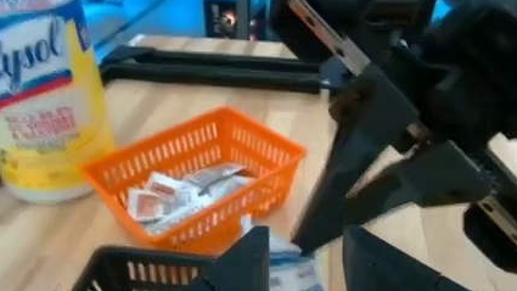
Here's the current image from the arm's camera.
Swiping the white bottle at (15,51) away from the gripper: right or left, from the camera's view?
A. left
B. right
A
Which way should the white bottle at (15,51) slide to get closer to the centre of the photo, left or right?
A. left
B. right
B
